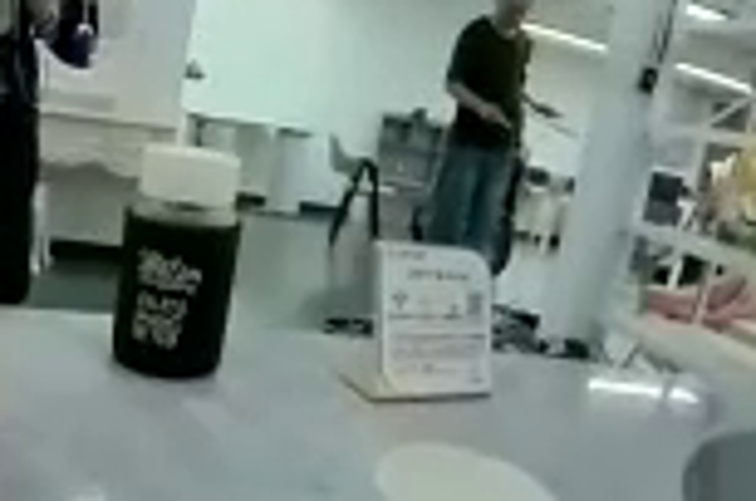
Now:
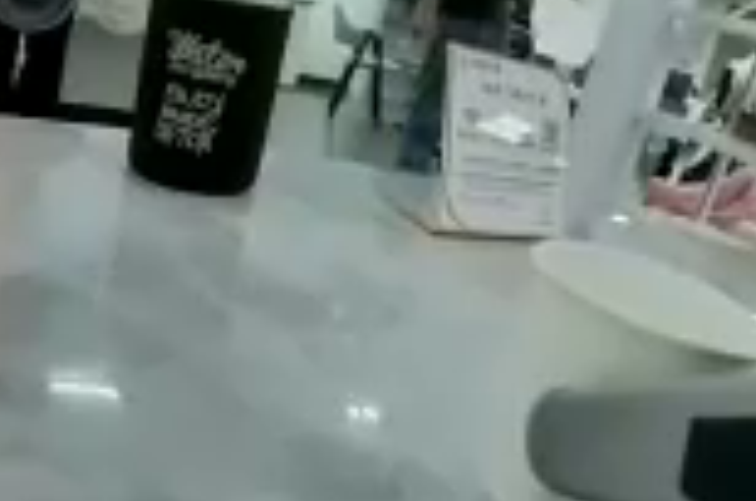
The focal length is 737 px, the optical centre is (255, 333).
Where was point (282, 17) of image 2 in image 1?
[231, 230]
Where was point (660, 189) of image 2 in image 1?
[655, 294]
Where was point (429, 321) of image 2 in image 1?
[349, 489]
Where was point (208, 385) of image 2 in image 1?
out of view
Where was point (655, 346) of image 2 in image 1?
out of view
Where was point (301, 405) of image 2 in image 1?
out of view
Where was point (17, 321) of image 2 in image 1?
out of view
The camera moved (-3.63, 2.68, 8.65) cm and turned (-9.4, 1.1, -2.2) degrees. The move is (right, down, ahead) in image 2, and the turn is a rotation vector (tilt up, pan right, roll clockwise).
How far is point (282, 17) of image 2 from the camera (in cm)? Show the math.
Match in image 1: (231, 230)
Lens distortion: too large to triangulate
Depth ~ 40.4 cm
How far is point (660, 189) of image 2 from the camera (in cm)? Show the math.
Match in image 1: (655, 294)
Lens distortion: too large to triangulate
Depth ~ 360.2 cm
